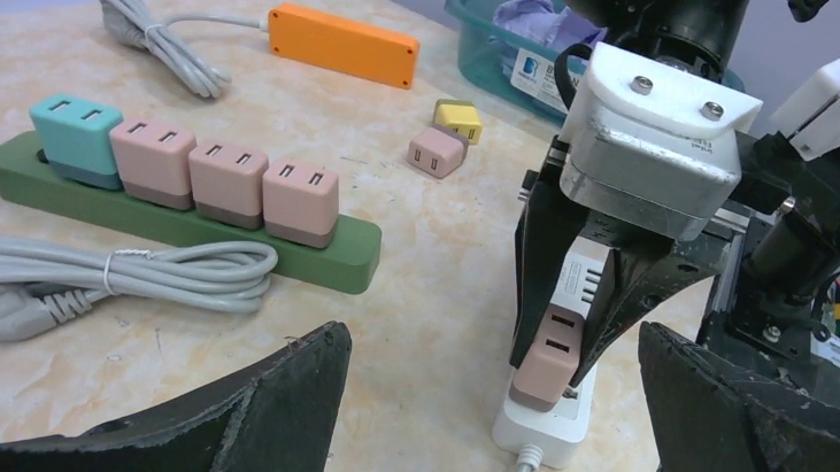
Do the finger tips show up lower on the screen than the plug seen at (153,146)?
yes
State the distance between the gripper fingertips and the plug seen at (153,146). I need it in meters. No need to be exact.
roughly 0.25 meters
